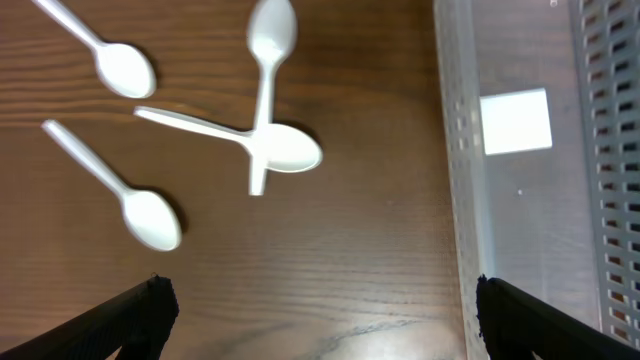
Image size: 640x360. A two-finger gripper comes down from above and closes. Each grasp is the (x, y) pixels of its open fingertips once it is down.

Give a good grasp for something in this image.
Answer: [[120, 108], [131, 35]]

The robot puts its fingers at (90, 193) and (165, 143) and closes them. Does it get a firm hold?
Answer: No

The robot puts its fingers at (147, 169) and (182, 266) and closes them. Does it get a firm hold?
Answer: Yes

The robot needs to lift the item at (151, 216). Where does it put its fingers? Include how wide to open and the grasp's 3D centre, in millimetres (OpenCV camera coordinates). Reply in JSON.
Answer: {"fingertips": [[123, 228], [179, 191]], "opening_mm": 62, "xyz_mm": [-148, 26, 280]}

